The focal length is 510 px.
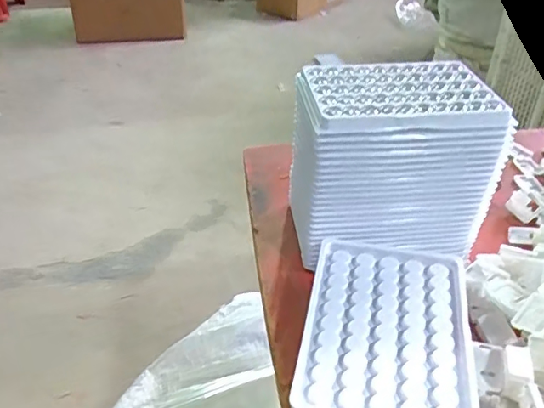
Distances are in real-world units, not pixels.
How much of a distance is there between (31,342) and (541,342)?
36.83 inches

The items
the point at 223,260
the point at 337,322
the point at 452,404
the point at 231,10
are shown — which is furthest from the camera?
the point at 231,10

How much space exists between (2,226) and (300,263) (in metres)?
1.115

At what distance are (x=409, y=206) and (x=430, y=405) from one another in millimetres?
136

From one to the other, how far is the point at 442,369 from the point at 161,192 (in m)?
1.181

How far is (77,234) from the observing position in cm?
118.9

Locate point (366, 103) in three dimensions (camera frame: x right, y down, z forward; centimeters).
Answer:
(6.1, -6.5, 32.8)

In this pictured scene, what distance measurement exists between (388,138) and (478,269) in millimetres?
129

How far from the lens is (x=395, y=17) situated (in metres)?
2.707

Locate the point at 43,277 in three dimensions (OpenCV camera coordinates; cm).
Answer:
(-47.7, 15.4, 106.0)

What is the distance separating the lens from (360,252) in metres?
0.345

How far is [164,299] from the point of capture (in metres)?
1.055

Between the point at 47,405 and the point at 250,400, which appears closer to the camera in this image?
the point at 250,400

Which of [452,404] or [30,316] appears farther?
[30,316]

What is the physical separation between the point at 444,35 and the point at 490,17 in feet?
0.999

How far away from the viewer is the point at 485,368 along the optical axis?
0.295m

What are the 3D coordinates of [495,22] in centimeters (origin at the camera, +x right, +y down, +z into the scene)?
(61.7, -50.0, 139.8)

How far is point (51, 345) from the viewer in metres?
0.958

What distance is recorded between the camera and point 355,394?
0.871 ft

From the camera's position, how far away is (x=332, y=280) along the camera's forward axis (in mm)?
329

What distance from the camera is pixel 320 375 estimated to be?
275mm

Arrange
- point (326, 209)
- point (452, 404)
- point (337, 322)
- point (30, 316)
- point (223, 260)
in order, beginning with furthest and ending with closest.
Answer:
point (223, 260) → point (30, 316) → point (326, 209) → point (337, 322) → point (452, 404)

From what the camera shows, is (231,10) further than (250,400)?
Yes
